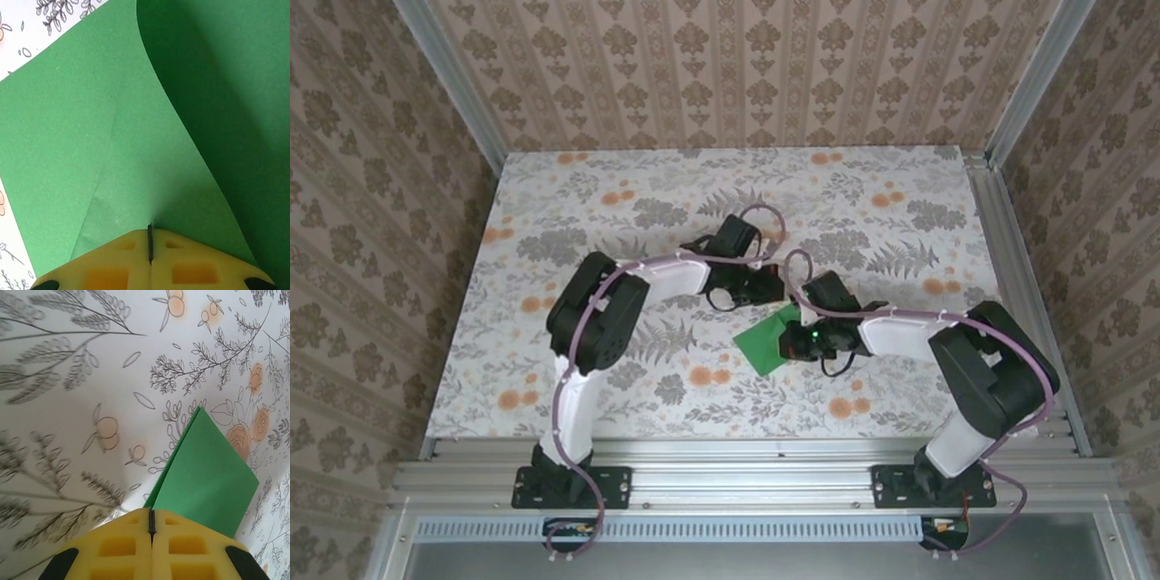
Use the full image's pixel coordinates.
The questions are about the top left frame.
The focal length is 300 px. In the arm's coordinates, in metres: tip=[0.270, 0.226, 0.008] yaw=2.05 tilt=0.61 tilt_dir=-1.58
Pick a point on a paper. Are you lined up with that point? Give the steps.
Paper: pixel (53, 131)
Spot straight below the gripper: (153, 243)
Error right in the image ≈ -0.042 m
Error up in the image ≈ 0.033 m
Image right, in the arm's axes = (cos(yaw), sin(yaw)) = (cos(2.05), sin(2.05)) = (-0.461, 0.887)
Image up, in the arm's axes = (-sin(yaw), cos(yaw)) = (-0.887, -0.461)
Move = error right × image right + error up × image up = -0.042 × (-0.461, 0.887) + 0.033 × (-0.887, -0.461) = (-0.010, -0.052) m
New position = tip + move = (0.270, 0.226) + (-0.010, -0.052) = (0.260, 0.174) m
Length of the move = √((-0.010)² + (-0.052)²) = 0.053 m
Lined up (within 0.02 m)? 0.053 ≥ 0.02, so no
